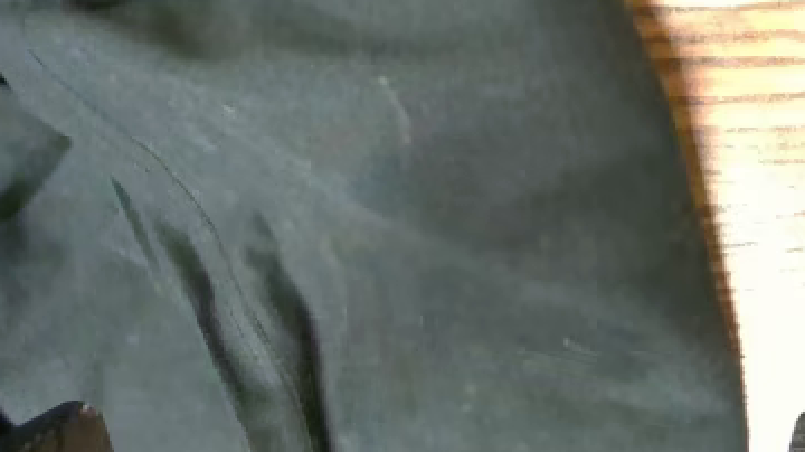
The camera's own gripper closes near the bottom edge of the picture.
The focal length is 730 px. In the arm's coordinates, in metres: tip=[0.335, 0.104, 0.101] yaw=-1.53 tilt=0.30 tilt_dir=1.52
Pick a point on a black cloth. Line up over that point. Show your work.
Black cloth: pixel (327, 3)
Spot straight below the gripper: (565, 168)
Error right in the picture ≈ -0.065 m
Error up in the picture ≈ 0.038 m
Picture right, in the arm's axes = (cos(yaw), sin(yaw)) = (cos(-1.53), sin(-1.53)) = (0.041, -0.999)
Picture up, in the arm's axes = (-sin(yaw), cos(yaw)) = (0.999, 0.041)
Move = error right · picture right + error up · picture up = -0.065 · (0.041, -0.999) + 0.038 · (0.999, 0.041) = (0.035, 0.066) m
Target = tip + move = (0.335, 0.104) + (0.035, 0.066) = (0.370, 0.170) m
Distance to move = √(0.035² + 0.066²) = 0.075 m
Already lined up (within 0.02 m)? 0.075 ≥ 0.02, so no
